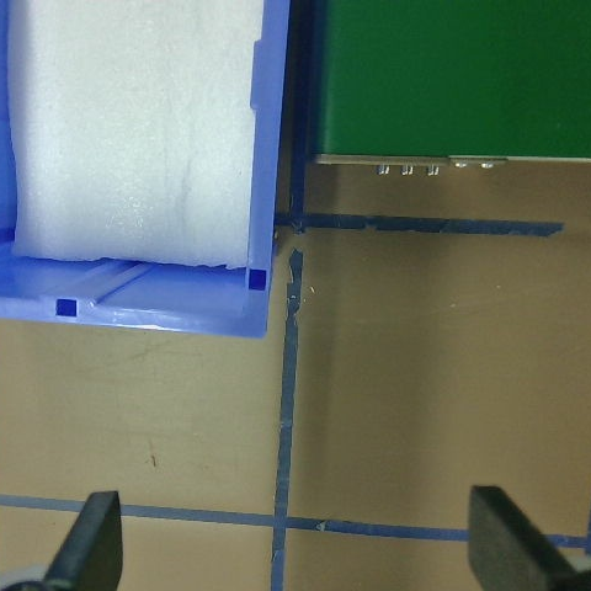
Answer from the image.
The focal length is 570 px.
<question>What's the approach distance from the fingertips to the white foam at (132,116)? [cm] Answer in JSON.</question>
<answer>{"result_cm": 23.9}</answer>
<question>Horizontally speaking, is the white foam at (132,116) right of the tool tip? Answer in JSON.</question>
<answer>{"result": false}</answer>
